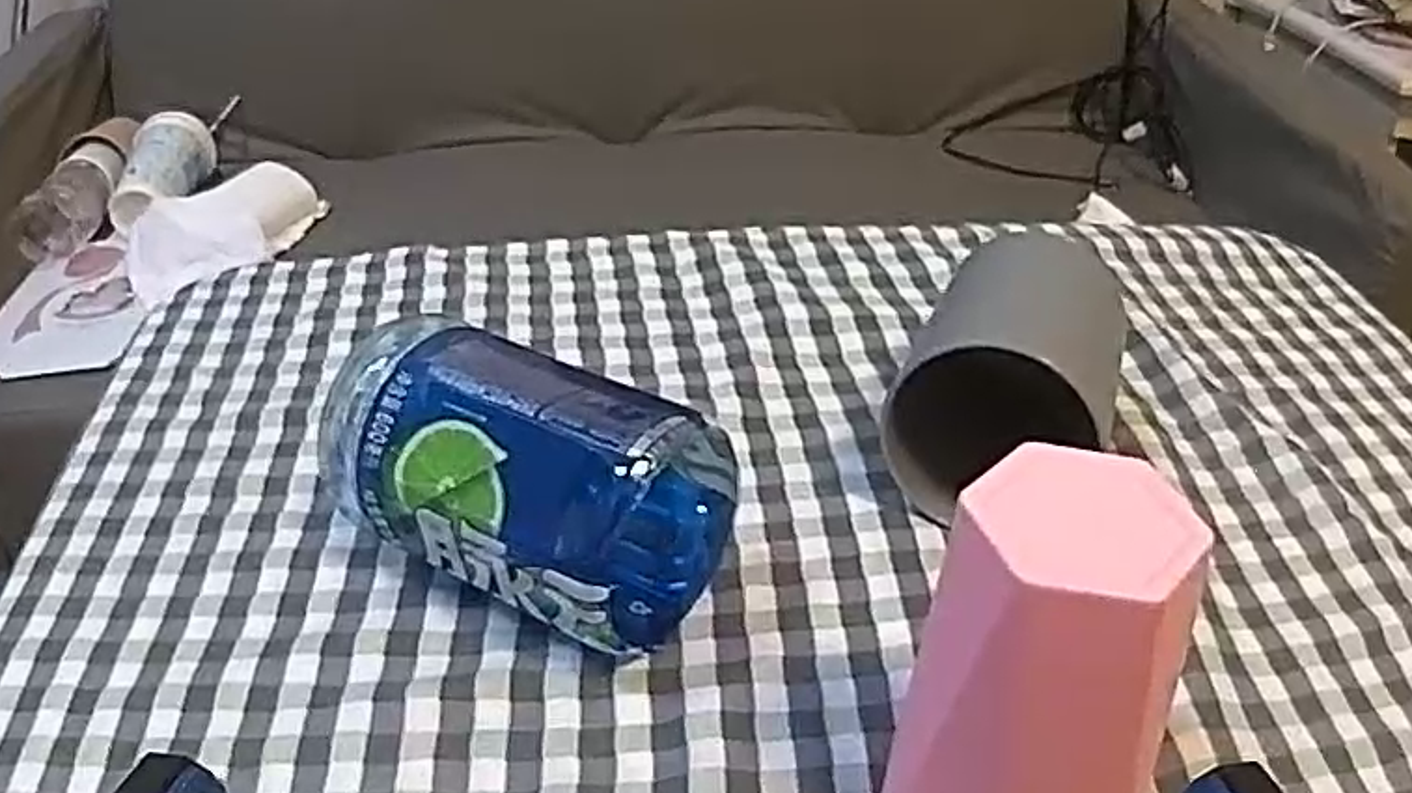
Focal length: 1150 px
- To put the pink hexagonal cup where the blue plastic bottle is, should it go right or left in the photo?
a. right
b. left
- b
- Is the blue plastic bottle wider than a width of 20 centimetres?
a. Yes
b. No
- b
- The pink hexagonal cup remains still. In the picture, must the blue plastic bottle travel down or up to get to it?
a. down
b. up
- a
